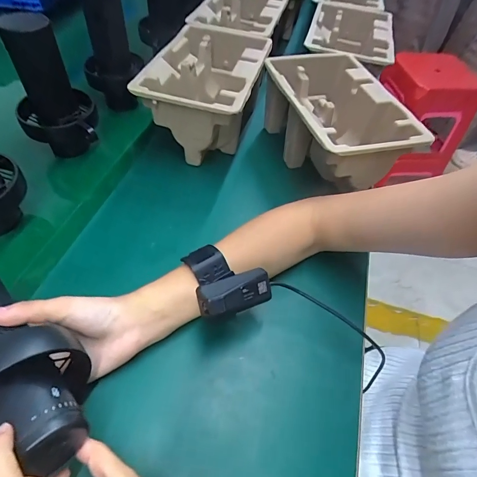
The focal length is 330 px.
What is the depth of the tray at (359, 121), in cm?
48.2
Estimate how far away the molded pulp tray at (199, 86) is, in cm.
51.4
